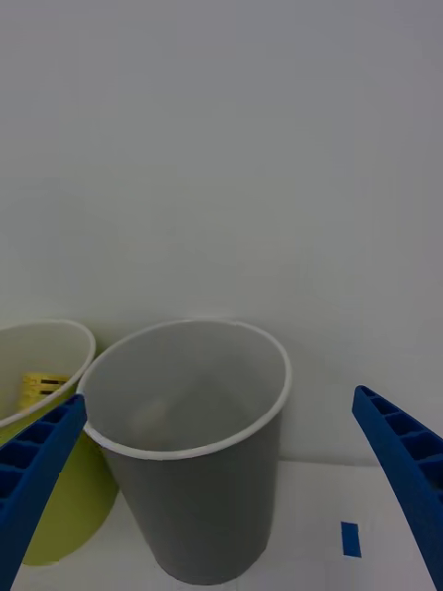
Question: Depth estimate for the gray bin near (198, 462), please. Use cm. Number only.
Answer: 27.2

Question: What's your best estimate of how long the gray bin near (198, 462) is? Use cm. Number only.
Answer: 28.3

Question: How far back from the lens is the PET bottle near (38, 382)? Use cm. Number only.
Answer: 46.9

